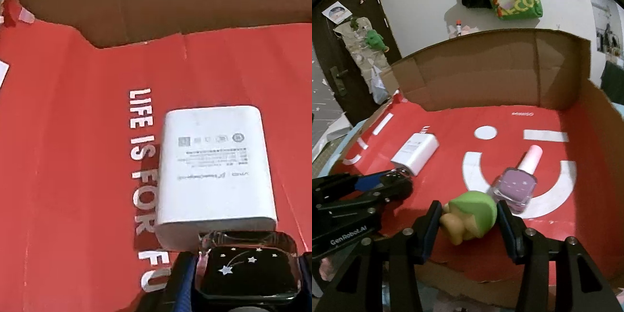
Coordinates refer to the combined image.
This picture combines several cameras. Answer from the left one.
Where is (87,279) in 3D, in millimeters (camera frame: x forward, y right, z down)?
(135, -30, 49)

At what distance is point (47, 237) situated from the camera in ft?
0.467

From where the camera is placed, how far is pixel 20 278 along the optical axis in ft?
0.417

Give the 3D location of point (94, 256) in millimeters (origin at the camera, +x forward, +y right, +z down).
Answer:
(142, -27, 41)

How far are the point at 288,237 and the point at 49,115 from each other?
135 mm

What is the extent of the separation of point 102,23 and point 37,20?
0.047 m

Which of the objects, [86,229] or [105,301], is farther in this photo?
[86,229]

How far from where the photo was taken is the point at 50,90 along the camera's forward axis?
0.193 meters

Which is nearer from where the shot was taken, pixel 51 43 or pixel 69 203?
pixel 69 203

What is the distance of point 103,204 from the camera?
15.8 centimetres

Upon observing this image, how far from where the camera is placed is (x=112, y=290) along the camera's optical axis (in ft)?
0.433

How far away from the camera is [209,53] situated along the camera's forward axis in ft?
0.727

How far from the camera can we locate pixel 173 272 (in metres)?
0.105

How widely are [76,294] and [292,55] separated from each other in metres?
0.188

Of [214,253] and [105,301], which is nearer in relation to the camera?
[214,253]

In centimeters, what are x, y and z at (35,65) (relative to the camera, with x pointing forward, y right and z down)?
(19.7, -7.4, -5.3)

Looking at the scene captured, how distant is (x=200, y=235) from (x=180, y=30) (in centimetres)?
16.4

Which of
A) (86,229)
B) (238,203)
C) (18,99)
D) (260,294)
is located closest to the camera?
(260,294)

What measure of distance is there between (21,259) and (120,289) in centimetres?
4.2

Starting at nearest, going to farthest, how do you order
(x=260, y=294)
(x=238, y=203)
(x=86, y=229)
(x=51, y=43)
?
(x=260, y=294)
(x=238, y=203)
(x=86, y=229)
(x=51, y=43)

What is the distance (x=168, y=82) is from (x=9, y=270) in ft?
0.455

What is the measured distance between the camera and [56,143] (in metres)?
0.174

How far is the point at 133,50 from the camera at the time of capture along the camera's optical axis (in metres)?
0.239
